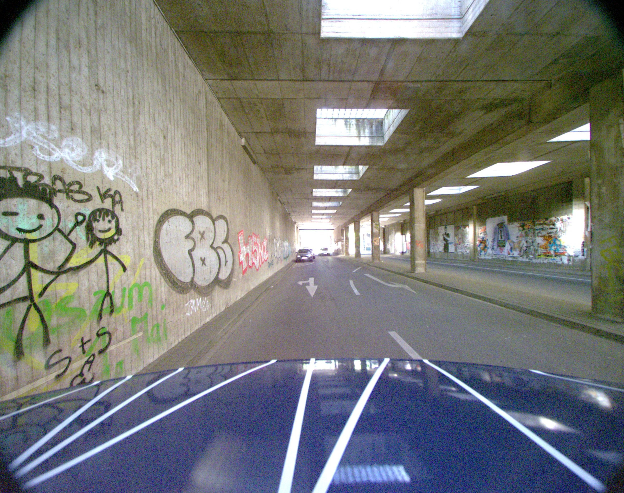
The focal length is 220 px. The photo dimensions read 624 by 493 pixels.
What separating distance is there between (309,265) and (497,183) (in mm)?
13932

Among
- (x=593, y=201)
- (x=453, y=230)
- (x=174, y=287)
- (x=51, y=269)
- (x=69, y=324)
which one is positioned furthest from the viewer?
(x=453, y=230)

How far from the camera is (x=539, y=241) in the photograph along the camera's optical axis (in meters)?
12.8

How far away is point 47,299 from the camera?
177cm

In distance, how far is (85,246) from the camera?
2086 mm

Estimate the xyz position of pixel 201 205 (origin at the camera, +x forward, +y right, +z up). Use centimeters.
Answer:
(431, -219, 86)

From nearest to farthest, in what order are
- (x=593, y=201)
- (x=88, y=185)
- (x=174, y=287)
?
(x=88, y=185), (x=174, y=287), (x=593, y=201)

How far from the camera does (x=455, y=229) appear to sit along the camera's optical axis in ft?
66.7

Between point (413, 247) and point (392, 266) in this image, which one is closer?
point (413, 247)

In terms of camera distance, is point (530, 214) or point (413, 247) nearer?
point (413, 247)

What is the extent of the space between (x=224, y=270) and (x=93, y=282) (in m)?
3.16

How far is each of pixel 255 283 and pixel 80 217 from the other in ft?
21.2

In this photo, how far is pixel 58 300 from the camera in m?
1.85

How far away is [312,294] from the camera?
7.73 metres

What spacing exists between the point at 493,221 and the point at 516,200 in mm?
2165

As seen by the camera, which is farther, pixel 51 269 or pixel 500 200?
pixel 500 200

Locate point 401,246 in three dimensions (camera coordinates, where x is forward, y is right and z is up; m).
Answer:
(31.93, 12.88, 0.40)

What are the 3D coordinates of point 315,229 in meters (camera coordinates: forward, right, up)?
(45.11, 0.56, 4.11)

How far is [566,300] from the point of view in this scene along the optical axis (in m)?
6.01

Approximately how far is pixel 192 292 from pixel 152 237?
53.1 inches

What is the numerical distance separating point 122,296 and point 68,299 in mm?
568

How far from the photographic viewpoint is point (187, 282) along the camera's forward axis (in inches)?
148

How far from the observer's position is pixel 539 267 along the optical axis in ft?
42.2
